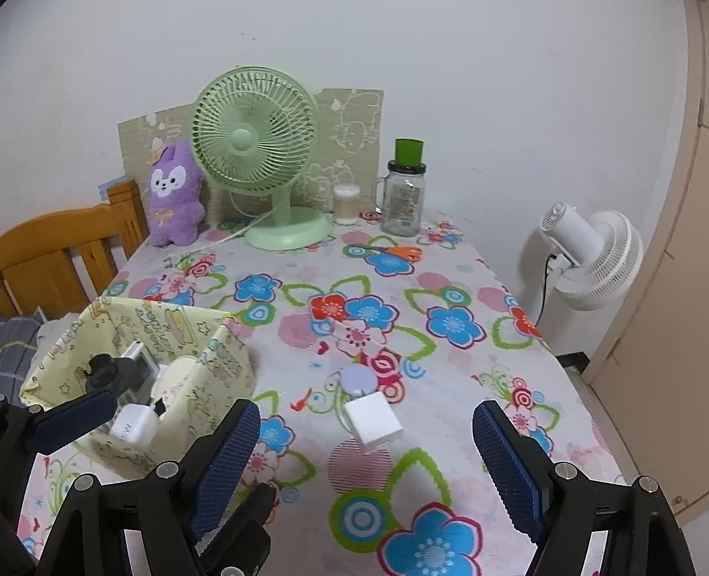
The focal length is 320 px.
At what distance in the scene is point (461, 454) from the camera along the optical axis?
251 mm

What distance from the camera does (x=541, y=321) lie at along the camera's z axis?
1018mm

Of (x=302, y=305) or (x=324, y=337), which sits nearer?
(x=324, y=337)

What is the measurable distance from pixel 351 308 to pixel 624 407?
130.6cm

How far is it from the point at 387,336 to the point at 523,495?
32.1cm

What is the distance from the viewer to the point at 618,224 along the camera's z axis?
0.573 meters

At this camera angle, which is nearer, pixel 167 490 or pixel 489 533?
pixel 167 490

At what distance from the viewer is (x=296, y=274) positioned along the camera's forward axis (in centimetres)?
49.4

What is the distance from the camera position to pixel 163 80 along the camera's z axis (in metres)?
0.485

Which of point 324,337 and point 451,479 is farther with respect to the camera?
point 324,337

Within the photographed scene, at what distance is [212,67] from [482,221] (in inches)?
28.85

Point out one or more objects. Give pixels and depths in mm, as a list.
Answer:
- white fan (592,255): 616 mm
- small jar (346,204): 637 mm
- green lid (409,153): 532 mm
- white charger cube (372,421): 259 mm
- white adapter (132,424): 224 mm
- box (223,364): 245 mm

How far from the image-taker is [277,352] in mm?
357

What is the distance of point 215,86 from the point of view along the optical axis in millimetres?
377

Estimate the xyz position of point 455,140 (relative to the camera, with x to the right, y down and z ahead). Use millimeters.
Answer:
(224, -341, 647)

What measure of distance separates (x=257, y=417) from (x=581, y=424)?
34.3cm

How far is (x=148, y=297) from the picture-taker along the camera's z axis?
1.466 feet

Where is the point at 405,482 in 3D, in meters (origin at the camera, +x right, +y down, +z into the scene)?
(0.043, 0.163, 0.233)
